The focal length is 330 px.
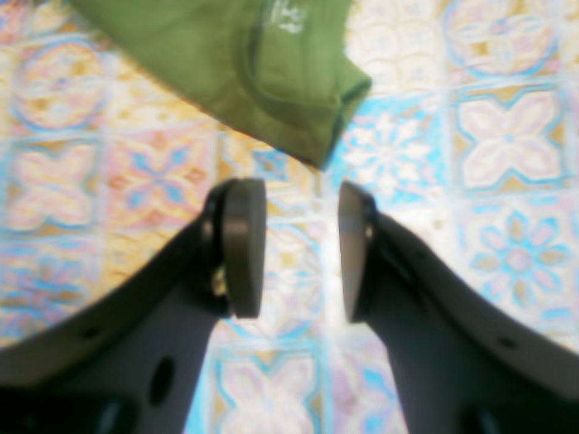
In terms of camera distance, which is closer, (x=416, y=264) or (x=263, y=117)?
(x=416, y=264)

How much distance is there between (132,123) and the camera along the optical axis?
0.259 meters

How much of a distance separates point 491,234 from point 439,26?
15.8cm

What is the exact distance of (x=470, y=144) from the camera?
0.761 ft

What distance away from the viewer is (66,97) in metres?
0.265

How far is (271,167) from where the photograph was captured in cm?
24.5

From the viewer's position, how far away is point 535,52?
23.4cm

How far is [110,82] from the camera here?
0.862 feet

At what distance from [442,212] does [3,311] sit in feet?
1.098

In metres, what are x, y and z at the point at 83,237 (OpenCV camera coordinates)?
(-0.156, 0.015, 0.254)

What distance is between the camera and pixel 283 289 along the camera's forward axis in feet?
0.774

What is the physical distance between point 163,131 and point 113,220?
0.078 m

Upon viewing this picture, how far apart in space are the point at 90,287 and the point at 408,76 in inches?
11.16

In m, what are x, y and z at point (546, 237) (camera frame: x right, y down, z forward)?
(0.177, 0.014, 0.222)

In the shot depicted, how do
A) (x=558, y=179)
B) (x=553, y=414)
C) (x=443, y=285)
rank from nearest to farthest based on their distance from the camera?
1. (x=553, y=414)
2. (x=443, y=285)
3. (x=558, y=179)

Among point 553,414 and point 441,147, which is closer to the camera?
point 553,414

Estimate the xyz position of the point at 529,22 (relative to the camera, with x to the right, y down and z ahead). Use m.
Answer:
(0.177, -0.143, 0.236)

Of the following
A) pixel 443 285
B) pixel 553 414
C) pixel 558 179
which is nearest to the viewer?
pixel 553 414

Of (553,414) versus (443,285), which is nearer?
(553,414)

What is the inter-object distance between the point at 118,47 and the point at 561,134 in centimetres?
33.9

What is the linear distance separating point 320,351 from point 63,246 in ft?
0.683

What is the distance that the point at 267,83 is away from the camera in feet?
0.811

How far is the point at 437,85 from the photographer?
238 millimetres
